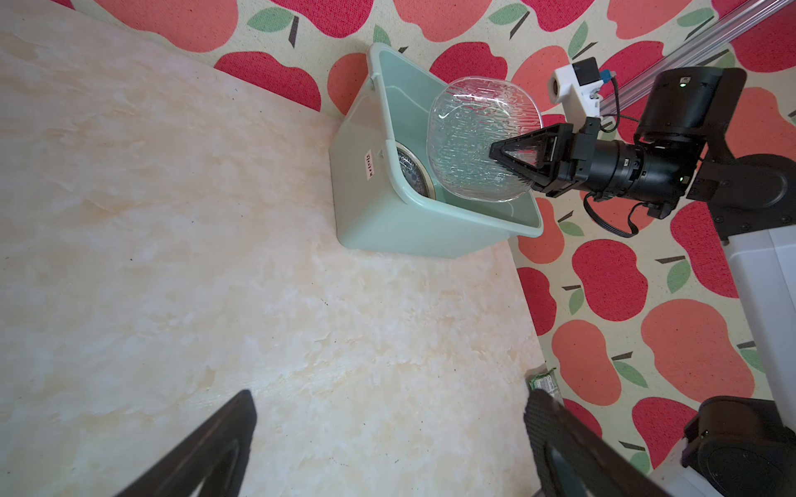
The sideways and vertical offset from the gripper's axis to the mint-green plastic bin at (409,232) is 3 centimetres to the right and 9 centimetres down.
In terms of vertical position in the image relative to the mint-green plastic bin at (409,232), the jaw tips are further down.
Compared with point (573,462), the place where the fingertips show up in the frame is higher.
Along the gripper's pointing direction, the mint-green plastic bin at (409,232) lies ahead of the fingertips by 33 centimetres.
